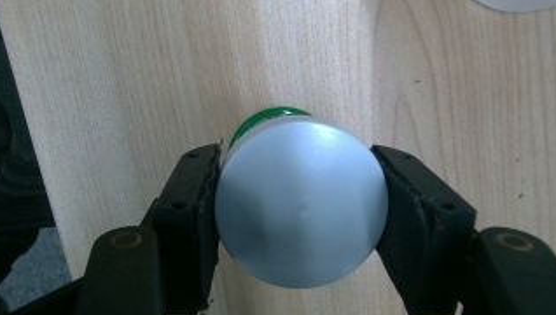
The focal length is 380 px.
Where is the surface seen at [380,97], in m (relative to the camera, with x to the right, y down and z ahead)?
(0.036, -0.022, 0.137)

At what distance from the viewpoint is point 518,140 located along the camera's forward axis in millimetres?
144

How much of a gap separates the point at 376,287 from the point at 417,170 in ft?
0.26

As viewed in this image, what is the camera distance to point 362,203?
87 millimetres

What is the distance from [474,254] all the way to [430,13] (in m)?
0.09

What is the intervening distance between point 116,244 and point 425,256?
5.8 cm

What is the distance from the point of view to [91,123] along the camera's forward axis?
0.13 metres

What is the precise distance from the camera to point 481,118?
0.14 metres

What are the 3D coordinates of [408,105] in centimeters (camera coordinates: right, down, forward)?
(4.7, -1.9, 13.8)

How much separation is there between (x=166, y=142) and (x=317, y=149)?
7.0 cm

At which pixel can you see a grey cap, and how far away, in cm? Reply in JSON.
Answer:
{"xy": [299, 203], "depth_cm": 8.5}

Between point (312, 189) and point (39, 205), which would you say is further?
point (39, 205)

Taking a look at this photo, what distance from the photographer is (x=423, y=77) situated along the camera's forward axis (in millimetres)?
137

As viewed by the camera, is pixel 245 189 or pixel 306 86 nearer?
pixel 245 189

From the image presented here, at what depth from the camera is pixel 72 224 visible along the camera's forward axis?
138 millimetres

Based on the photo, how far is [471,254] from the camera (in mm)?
73

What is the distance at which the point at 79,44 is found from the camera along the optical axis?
12.5 cm

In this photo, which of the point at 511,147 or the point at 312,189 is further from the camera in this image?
the point at 511,147
